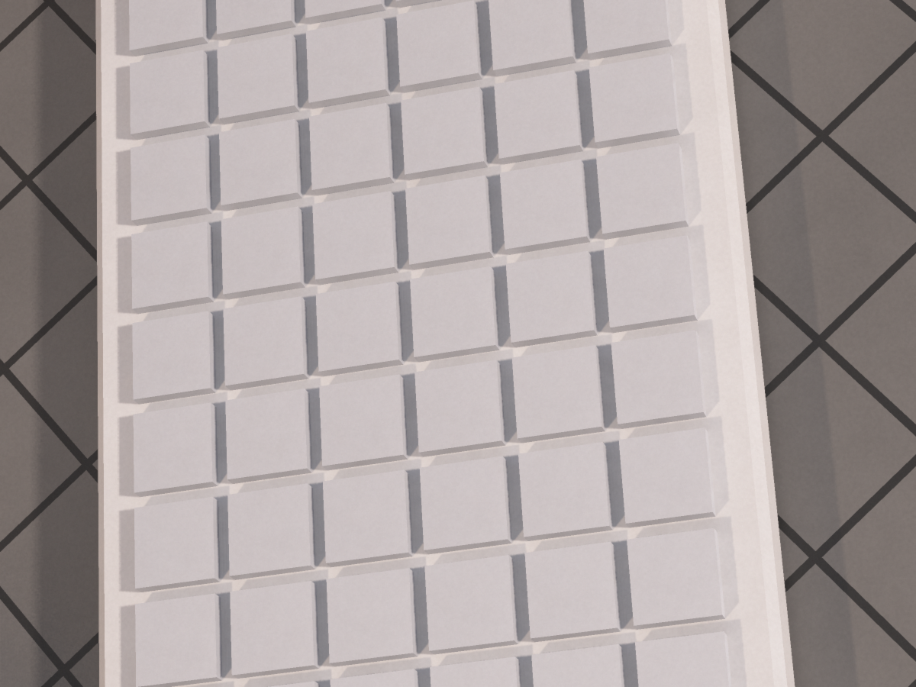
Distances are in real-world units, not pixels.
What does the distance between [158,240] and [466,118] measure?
0.066 m

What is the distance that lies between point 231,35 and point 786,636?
168 millimetres

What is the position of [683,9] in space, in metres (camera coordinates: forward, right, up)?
(0.508, 0.044, 0.065)

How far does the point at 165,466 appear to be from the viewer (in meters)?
0.502

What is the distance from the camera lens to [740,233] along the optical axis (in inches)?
19.33

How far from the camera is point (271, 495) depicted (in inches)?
19.45

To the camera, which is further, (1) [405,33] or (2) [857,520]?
(1) [405,33]

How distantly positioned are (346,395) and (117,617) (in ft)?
0.199

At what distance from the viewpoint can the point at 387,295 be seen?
501 millimetres

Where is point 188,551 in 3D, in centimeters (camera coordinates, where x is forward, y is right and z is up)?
(49.5, -5.1, -3.9)

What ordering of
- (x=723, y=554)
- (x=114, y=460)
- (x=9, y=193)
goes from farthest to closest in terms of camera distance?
1. (x=9, y=193)
2. (x=114, y=460)
3. (x=723, y=554)

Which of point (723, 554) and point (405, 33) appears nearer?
point (723, 554)

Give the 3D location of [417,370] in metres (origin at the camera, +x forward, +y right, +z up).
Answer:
(0.498, -0.008, -0.005)

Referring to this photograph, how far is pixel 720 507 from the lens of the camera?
0.472 metres

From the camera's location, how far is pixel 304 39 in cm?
52.9

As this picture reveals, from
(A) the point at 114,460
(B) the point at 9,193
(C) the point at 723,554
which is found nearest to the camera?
(C) the point at 723,554

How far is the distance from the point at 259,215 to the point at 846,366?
0.388 ft

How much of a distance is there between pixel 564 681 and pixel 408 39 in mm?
134

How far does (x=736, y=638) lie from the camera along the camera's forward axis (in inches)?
18.25

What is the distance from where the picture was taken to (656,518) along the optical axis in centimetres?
47.2

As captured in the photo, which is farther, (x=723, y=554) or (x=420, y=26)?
(x=420, y=26)

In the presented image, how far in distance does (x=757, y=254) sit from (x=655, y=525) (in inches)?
2.40

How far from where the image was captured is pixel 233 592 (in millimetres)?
490
